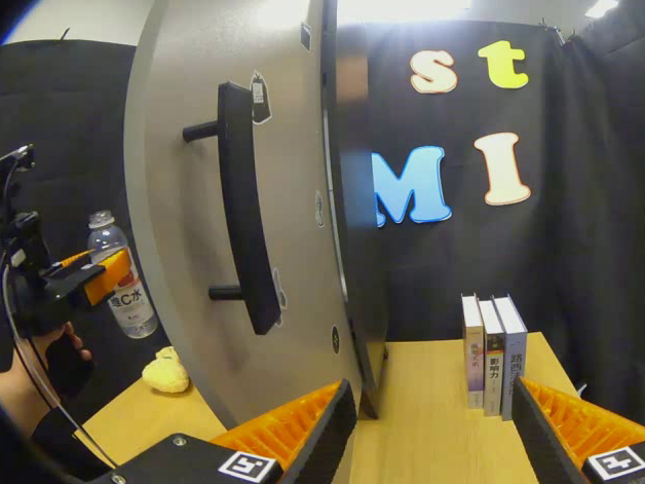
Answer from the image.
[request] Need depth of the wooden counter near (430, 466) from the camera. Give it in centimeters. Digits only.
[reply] 45.0
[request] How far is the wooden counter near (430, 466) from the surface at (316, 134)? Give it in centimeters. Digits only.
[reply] 66.0
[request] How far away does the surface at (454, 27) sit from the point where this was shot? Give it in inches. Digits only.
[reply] 45.1
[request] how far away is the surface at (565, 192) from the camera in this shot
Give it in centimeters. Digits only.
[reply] 91.0
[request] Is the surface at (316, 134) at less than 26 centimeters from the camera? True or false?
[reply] false
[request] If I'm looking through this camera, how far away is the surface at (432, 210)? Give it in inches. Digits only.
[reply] 41.4
